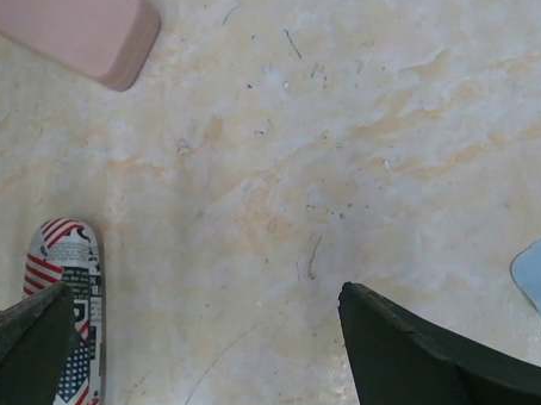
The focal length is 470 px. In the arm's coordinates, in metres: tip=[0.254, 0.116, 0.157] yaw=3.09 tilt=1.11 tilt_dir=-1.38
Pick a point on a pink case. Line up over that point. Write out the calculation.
Pink case: at (93, 26)
Spot straight below the gripper: (318, 301)
Error right in the image ≈ -0.151 m
Error up in the image ≈ 0.199 m
Image right, in the arm's axes = (cos(yaw), sin(yaw)) = (cos(3.09), sin(3.09)) = (-0.999, 0.052)
Image up, in the arm's axes = (-sin(yaw), cos(yaw)) = (-0.052, -0.999)
Move = error right × image right + error up × image up = -0.151 × (-0.999, 0.052) + 0.199 × (-0.052, -0.999) = (0.141, -0.207) m
New position = tip + move = (0.254, 0.116) + (0.141, -0.207) = (0.395, -0.091) m
Distance to move = √(0.141² + (-0.207)²) = 0.250 m
Lined up already (within 0.02 m)? 0.250 ≥ 0.02, so no
